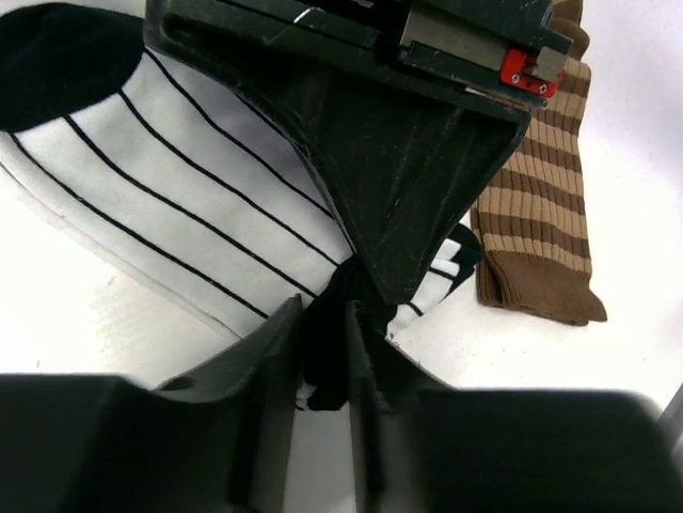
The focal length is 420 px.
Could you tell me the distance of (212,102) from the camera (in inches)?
6.26

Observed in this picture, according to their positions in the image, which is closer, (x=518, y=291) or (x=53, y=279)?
(x=53, y=279)

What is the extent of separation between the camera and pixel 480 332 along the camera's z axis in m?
0.19

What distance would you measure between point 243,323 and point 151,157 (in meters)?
0.07

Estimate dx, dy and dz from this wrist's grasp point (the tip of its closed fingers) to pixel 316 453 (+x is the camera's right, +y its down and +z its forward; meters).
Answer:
(-0.003, 0.052, 0.001)

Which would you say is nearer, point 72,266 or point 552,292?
point 72,266

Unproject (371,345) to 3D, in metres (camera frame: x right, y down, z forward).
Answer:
(0.008, 0.020, 0.099)

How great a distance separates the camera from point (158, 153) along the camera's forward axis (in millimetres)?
150

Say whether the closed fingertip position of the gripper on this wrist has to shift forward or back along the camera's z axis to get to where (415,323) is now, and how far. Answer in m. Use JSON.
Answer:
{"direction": "forward", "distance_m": 0.030}

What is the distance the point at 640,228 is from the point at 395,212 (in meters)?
0.22

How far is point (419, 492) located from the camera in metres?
0.04

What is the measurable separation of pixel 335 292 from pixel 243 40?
92 mm

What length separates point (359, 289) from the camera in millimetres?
153

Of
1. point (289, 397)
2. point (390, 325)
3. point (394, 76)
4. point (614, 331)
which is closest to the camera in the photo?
point (394, 76)

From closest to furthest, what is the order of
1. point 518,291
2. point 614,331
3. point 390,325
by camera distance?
point 390,325 < point 518,291 < point 614,331

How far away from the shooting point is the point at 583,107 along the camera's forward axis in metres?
0.24

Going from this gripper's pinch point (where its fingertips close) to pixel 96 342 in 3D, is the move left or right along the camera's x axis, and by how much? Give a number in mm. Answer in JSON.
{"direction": "left", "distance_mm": 70}

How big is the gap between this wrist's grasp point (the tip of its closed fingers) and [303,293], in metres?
0.01

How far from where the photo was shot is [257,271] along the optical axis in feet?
0.51

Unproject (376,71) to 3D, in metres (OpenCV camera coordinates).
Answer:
(0.008, -0.043, 0.095)

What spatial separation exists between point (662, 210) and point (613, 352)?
11.8 centimetres

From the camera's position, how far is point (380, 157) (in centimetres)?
12.0

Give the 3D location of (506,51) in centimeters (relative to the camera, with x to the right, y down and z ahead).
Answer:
(4.1, -5.1, 10.1)

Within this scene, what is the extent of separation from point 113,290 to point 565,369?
8.12 inches

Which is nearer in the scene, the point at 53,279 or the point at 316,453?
the point at 53,279

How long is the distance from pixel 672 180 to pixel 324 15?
0.31 meters

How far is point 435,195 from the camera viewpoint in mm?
132
